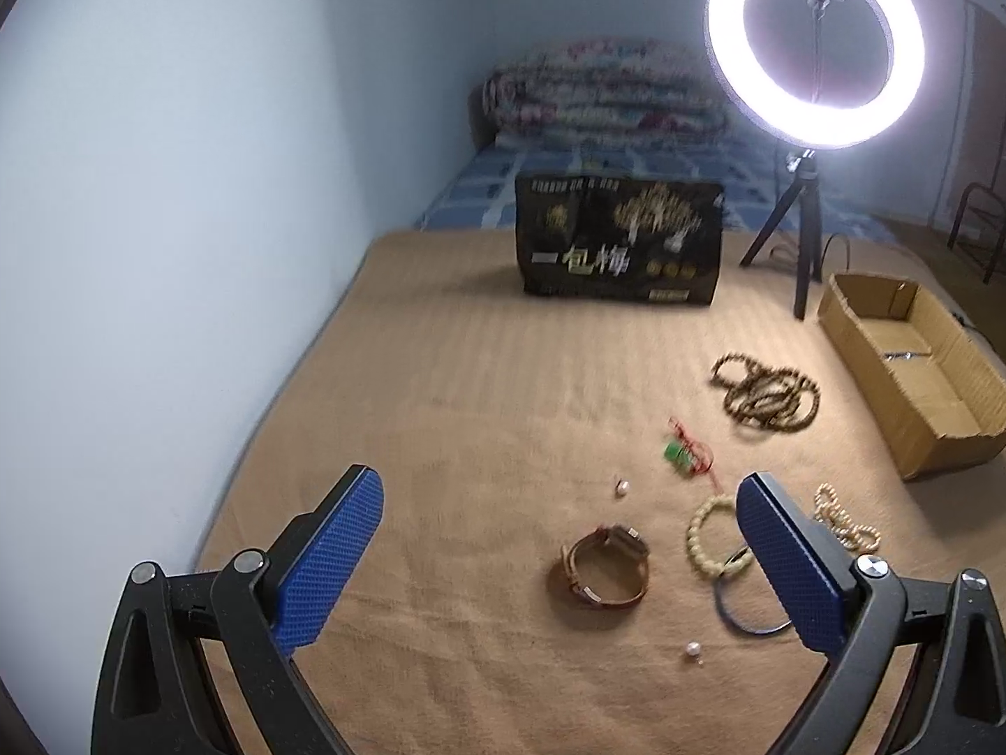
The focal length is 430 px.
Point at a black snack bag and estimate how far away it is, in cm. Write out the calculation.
Location: (619, 243)
Edge pixels: (515, 233), (720, 243)
Size in the image = sqrt((720 - 515)**2 + (243 - 233)**2) = 205 px
Actual size ~ 23.5 cm
Distance from the camera = focal length * actual size / size in the image = 430 * 23.5 / 205 = 49.3 cm
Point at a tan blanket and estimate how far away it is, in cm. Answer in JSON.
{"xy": [484, 413], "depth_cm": 38.0}
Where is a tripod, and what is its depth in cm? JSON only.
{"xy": [814, 35], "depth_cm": 30.9}
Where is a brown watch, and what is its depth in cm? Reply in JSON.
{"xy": [604, 567], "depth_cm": 26.7}
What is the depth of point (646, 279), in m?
0.485
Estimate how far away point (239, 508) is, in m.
0.290
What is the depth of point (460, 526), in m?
0.294
